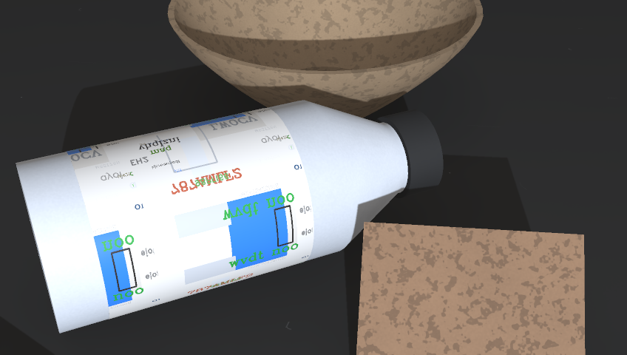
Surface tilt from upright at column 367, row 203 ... 2°
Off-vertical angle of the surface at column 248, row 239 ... 8°
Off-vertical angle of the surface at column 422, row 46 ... 44°
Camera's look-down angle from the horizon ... 34°
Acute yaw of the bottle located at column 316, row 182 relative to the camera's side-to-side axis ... 24°
